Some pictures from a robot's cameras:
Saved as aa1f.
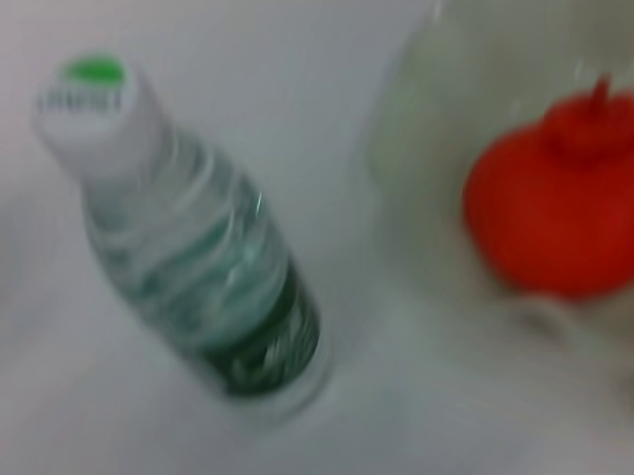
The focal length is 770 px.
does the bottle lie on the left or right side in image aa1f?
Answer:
left
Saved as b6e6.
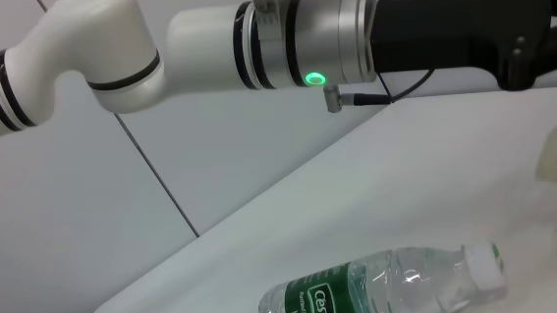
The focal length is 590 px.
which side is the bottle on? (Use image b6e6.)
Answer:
right
